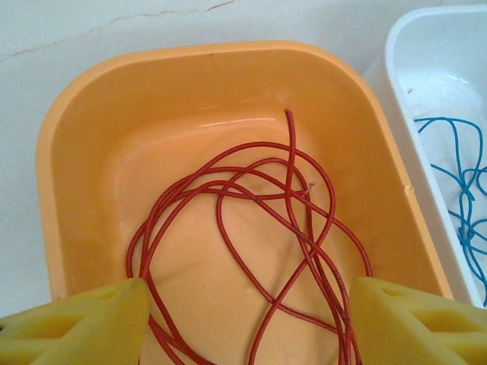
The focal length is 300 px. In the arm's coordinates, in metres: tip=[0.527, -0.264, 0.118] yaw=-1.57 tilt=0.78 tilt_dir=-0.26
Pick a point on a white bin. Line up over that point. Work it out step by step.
White bin: pixel (428, 74)
Going straight down, the gripper lands at: (212, 284)
Error right in the image ≈ 0.175 m
Error up in the image ≈ 0.162 m
Image right, in the arm's axes = (cos(yaw), sin(yaw)) = (cos(-1.57), sin(-1.57)) = (0.001, -1.000)
Image up, in the arm's axes = (-sin(yaw), cos(yaw)) = (1.000, 0.001)
Move = error right · image right + error up · image up = 0.175 · (0.001, -1.000) + 0.162 · (1.000, 0.001) = (0.162, -0.175) m
Target = tip + move = (0.527, -0.264) + (0.162, -0.175) = (0.689, -0.439) m
Distance to move = √(0.162² + (-0.175)²) = 0.238 m
Lined up to begin with (within 0.02 m)? 0.238 ≥ 0.02, so no
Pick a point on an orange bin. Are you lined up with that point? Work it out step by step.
Orange bin: pixel (144, 117)
Going straight down, the gripper lands at: (212, 284)
Error right in the image ≈ -0.044 m
Error up in the image ≈ 0.094 m
Image right, in the arm's axes = (cos(yaw), sin(yaw)) = (cos(-1.57), sin(-1.57)) = (0.001, -1.000)
Image up, in the arm's axes = (-sin(yaw), cos(yaw)) = (1.000, 0.001)
Move = error right · image right + error up · image up = -0.044 · (0.001, -1.000) + 0.094 · (1.000, 0.001) = (0.094, 0.044) m
Target = tip + move = (0.527, -0.264) + (0.094, 0.044) = (0.621, -0.220) m
Distance to move = √(0.094² + 0.044²) = 0.104 m
Lined up (within 0.02 m)? 0.104 ≥ 0.02, so no
